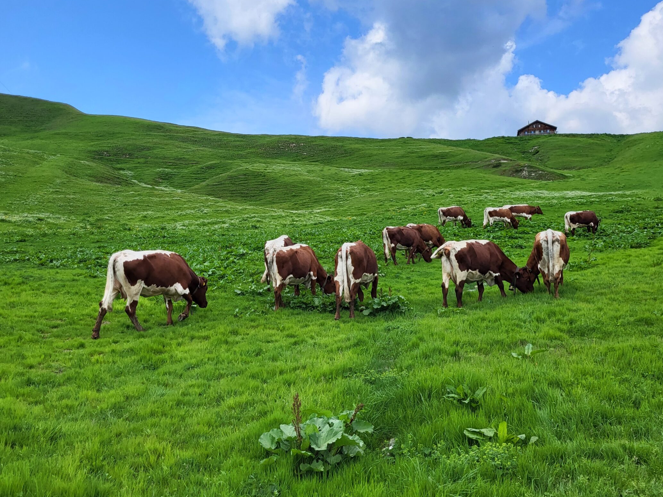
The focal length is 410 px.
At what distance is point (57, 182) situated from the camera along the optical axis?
190 ft

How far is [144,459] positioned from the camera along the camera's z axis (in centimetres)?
509

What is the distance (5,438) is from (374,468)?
5048mm

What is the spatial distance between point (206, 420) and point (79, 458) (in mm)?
1752

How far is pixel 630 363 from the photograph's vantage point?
23.6 ft

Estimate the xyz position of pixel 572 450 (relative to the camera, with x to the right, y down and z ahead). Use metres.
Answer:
(2.68, 2.24, 4.80)

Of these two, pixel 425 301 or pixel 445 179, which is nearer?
pixel 425 301

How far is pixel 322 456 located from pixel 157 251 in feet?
34.9

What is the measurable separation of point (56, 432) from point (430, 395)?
5.51m

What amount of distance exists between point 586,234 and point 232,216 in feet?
115

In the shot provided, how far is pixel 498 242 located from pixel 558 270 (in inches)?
480

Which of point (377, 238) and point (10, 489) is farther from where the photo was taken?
point (377, 238)

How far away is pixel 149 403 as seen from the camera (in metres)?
6.98

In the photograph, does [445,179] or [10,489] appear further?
[445,179]

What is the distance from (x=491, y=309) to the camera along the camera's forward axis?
41.2ft

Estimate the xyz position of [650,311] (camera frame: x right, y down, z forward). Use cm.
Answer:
(784, 153, 1053)

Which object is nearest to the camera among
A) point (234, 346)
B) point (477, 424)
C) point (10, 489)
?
point (10, 489)

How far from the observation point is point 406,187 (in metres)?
65.6

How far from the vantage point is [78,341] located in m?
10.9

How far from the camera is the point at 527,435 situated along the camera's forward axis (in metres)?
5.26

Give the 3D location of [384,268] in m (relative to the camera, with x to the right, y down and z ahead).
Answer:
(2.77, 1.02, 21.71)

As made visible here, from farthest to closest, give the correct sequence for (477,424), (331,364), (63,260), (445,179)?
(445,179), (63,260), (331,364), (477,424)

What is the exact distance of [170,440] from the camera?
5.68 m
